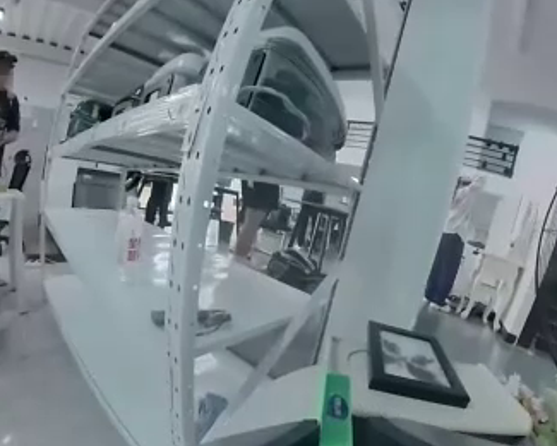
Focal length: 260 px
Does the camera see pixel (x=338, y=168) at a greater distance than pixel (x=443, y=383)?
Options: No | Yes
Yes
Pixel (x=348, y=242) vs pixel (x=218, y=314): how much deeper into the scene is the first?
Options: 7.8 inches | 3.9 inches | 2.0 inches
3.9 inches
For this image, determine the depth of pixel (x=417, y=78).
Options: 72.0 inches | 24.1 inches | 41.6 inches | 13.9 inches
24.1 inches
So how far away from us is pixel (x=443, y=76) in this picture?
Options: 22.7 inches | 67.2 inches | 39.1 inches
22.7 inches
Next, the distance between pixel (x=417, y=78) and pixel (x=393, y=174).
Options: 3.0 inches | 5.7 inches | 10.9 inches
10.9 inches
